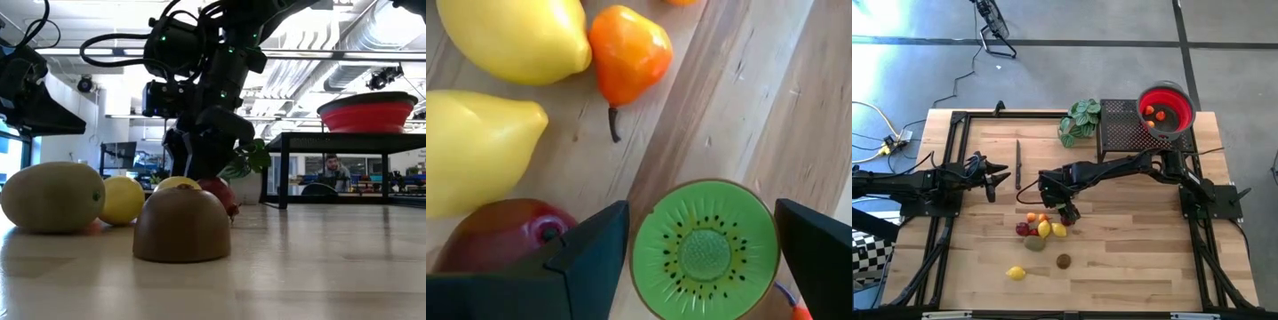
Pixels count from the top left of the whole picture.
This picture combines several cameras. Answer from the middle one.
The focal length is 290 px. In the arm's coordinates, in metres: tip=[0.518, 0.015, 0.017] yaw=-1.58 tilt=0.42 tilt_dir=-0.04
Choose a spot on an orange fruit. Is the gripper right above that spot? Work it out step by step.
Orange fruit: at (629, 49)
Where the gripper would land: (707, 207)
Offset right in the image ≈ -0.029 m
Offset up in the image ≈ 0.056 m
Image right, in the arm's axes = (cos(yaw), sin(yaw)) = (cos(-1.58), sin(-1.58)) = (-0.009, -1.000)
Image up, in the arm's axes = (-sin(yaw), cos(yaw)) = (1.000, -0.009)
Move = offset right * image right + offset up * image up = -0.029 * (-0.009, -1.000) + 0.056 * (1.000, -0.009) = (0.056, 0.028) m
Goal = tip + move = (0.518, 0.015) + (0.056, 0.028) = (0.574, 0.043) m
Length of the move = sqrt(0.056^2 + 0.028^2) = 0.063 m
Lined up (within 0.02 m)? 0.063 >= 0.02, so no
